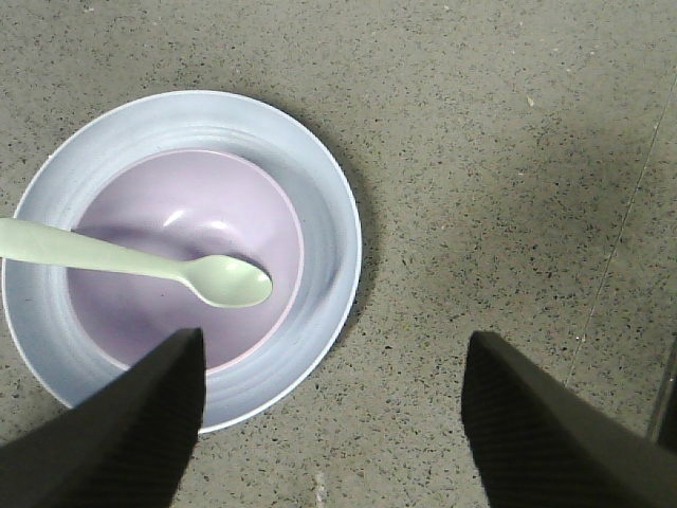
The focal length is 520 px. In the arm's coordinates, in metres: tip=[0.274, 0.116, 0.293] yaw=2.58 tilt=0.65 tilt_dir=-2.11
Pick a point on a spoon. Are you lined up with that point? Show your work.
Spoon: at (224, 280)
Where the gripper would land if lowered vertically: (337, 378)
Gap right in the image ≈ -0.073 m
Gap up in the image ≈ 0.058 m
Image right, in the arm's axes = (cos(yaw), sin(yaw)) = (cos(2.58), sin(2.58)) = (-0.846, 0.533)
Image up, in the arm's axes = (-sin(yaw), cos(yaw)) = (-0.533, -0.846)
Move = gap right × image right + gap up × image up = -0.073 × (-0.846, 0.533) + 0.058 × (-0.533, -0.846) = (0.031, -0.088) m
Target = tip + move = (0.274, 0.116) + (0.031, -0.088) = (0.305, 0.028) m
Distance to move = √(0.031² + (-0.088)²) = 0.093 m
Lined up (within 0.02 m)? 0.093 ≥ 0.02, so no
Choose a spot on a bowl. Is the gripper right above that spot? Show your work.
Bowl: at (95, 343)
Where the gripper would land if lowered vertically: (337, 378)
Gap right in the image ≈ -0.131 m
Gap up in the image ≈ 0.016 m
Image right, in the arm's axes = (cos(yaw), sin(yaw)) = (cos(2.58), sin(2.58)) = (-0.846, 0.533)
Image up, in the arm's axes = (-sin(yaw), cos(yaw)) = (-0.533, -0.846)
Move = gap right × image right + gap up × image up = -0.131 × (-0.846, 0.533) + 0.016 × (-0.533, -0.846) = (0.102, -0.083) m
Target = tip + move = (0.274, 0.116) + (0.102, -0.083) = (0.376, 0.033) m
Distance to move = √(0.102² + (-0.083)²) = 0.132 m
Lined up (within 0.02 m)? 0.132 ≥ 0.02, so no
